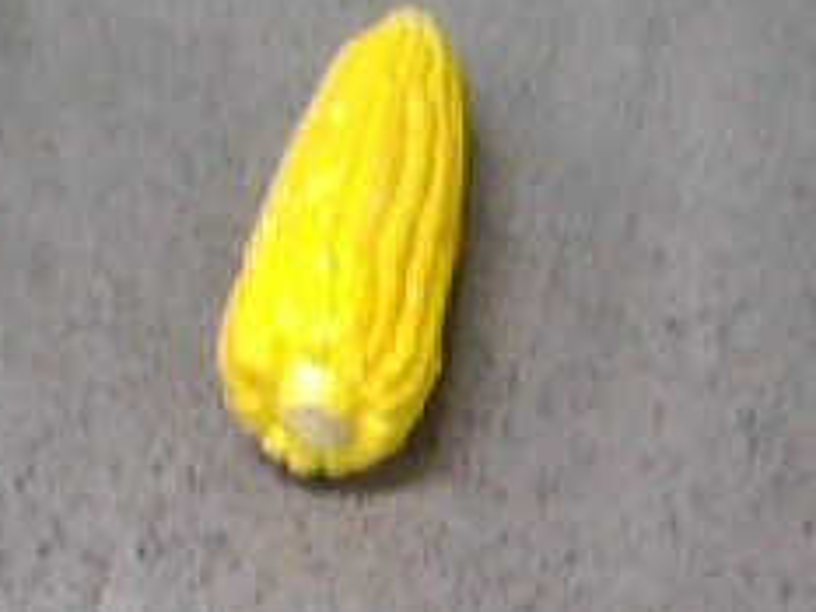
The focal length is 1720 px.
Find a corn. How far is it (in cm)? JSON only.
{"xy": [327, 351], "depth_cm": 38.0}
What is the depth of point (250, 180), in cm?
49.5
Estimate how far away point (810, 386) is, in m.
0.43
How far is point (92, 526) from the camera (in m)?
0.40
